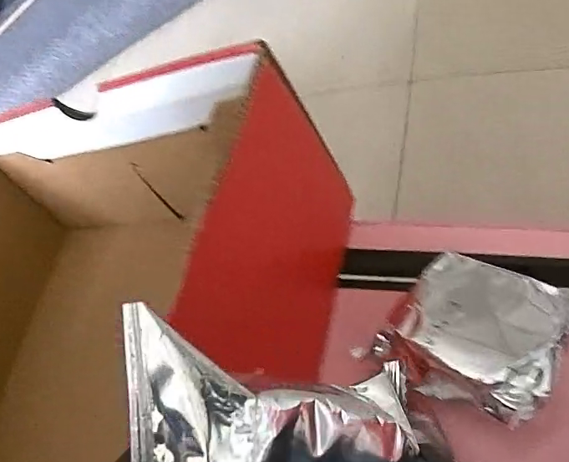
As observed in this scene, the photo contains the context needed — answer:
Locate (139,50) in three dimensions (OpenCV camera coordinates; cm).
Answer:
(-26.9, -34.2, 111.3)

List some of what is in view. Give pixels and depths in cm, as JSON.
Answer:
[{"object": "cardboard box", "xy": [7, 346], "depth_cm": 38.9}]

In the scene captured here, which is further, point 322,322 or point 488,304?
point 322,322

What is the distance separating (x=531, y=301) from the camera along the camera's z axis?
0.793 ft

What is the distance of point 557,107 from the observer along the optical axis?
2.167ft

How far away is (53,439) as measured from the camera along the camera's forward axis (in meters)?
0.340

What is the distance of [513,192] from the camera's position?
24.49 inches

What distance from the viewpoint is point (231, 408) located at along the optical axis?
0.104 meters

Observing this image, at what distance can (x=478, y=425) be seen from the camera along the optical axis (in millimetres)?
247

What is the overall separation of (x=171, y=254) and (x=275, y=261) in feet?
0.456

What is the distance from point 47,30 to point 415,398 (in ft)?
3.856

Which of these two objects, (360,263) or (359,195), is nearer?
(360,263)

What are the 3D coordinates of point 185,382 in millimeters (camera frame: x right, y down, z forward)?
(-17, 25, 103)

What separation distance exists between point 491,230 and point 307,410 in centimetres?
21.6

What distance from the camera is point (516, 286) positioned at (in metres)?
0.249

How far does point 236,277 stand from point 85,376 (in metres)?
0.175

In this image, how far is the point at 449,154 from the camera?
685mm

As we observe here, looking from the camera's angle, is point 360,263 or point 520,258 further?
point 360,263
